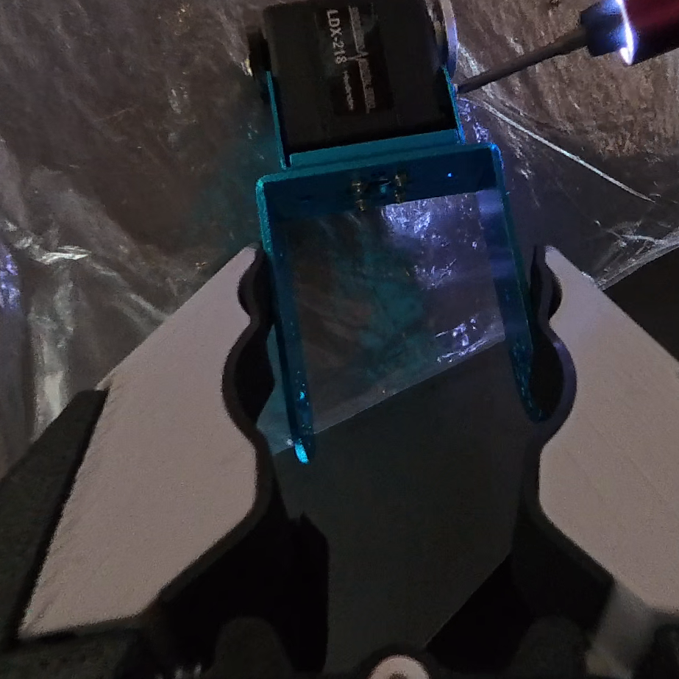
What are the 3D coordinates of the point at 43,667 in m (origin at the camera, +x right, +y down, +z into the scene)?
(-0.027, 0.031, 0.063)

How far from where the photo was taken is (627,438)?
0.259 feet

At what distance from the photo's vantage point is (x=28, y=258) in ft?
0.454

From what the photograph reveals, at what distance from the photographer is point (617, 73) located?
0.695 feet

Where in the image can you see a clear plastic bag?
(45,60)

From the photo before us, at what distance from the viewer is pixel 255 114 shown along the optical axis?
16.0 centimetres

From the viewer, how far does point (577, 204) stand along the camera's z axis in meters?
0.194

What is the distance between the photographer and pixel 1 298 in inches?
5.34

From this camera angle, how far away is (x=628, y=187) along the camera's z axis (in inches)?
8.01

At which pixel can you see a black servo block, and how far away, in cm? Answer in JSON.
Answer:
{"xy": [354, 72], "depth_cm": 14.0}

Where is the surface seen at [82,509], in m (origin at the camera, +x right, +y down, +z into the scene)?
(-0.030, 0.020, 0.078)

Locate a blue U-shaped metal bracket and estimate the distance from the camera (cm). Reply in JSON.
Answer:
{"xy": [389, 190], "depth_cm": 14.4}

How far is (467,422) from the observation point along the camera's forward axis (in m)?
0.169
